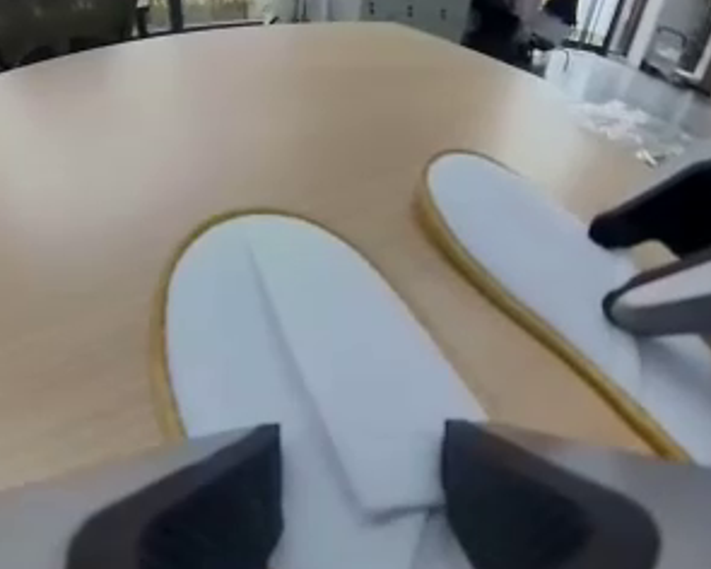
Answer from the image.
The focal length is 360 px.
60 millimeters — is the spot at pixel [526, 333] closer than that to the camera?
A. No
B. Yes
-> A
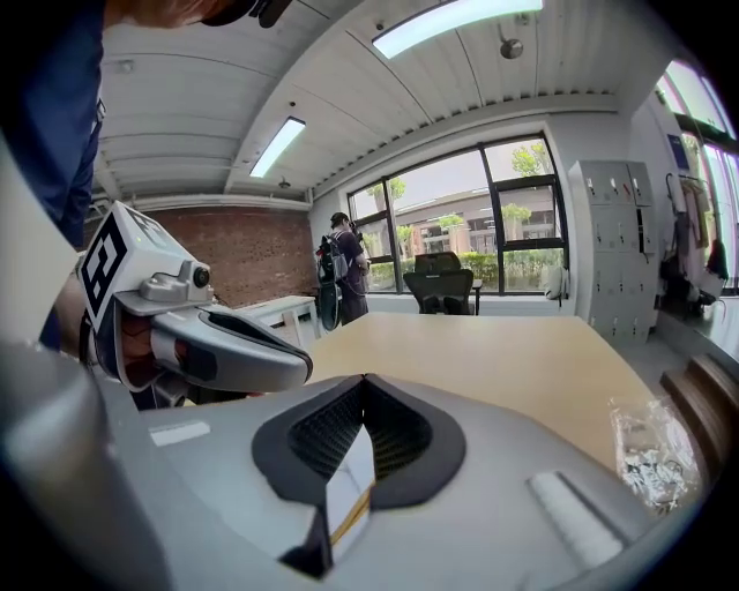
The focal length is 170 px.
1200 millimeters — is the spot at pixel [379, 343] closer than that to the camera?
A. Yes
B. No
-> A
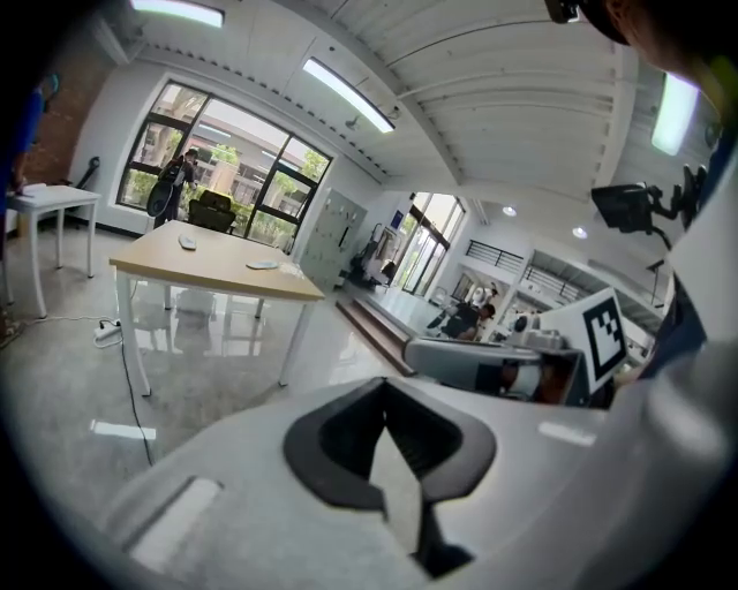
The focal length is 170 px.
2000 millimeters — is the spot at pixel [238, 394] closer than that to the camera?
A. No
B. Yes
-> B
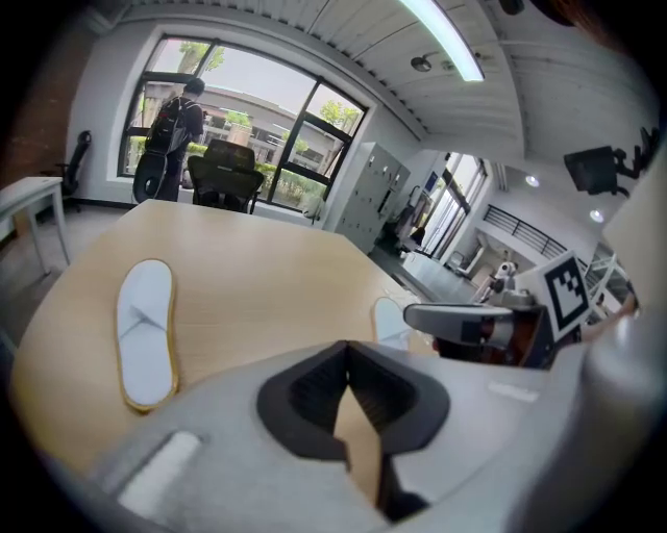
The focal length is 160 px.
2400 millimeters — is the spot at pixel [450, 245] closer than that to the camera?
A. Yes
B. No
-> B
